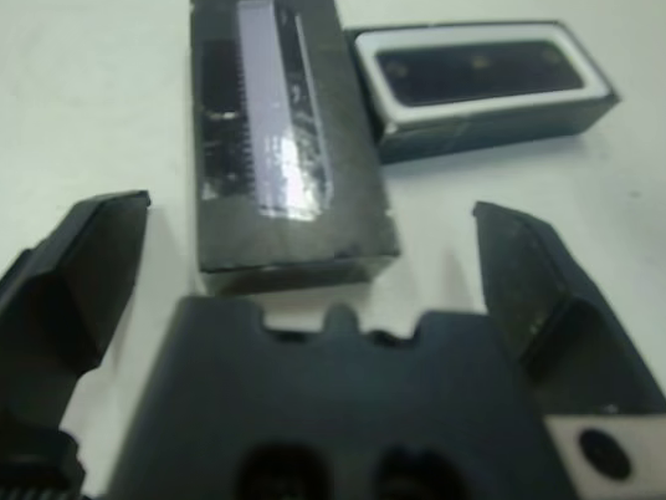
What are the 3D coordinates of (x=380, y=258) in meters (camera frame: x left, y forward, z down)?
(-0.013, 0.099, 0.002)

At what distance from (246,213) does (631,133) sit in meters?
0.185

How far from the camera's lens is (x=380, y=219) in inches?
4.05

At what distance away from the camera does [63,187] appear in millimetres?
110

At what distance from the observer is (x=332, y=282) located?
112mm

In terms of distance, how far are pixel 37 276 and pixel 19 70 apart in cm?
10.7

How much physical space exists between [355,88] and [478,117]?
0.150 ft

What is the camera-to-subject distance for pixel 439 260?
0.128 metres

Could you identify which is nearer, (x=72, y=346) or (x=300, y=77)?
(x=72, y=346)

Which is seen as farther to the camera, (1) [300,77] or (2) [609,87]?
(2) [609,87]

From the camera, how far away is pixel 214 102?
0.346 ft

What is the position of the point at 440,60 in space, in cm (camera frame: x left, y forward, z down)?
(-4.0, 13.6, -7.0)

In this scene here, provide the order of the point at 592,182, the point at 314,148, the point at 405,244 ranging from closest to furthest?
1. the point at 314,148
2. the point at 405,244
3. the point at 592,182

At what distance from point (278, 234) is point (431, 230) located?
0.061m

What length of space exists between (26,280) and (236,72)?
8.2cm

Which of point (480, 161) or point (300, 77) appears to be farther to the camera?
point (480, 161)

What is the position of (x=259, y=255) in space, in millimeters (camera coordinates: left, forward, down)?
(19, 92, 1)

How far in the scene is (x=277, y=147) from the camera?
0.342 feet

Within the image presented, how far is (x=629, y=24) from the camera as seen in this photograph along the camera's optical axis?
0.213m

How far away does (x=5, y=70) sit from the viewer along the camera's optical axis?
0.121m

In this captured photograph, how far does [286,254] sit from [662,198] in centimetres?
16.9

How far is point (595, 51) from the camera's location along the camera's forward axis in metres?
0.194

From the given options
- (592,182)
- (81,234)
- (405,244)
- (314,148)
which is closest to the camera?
(81,234)
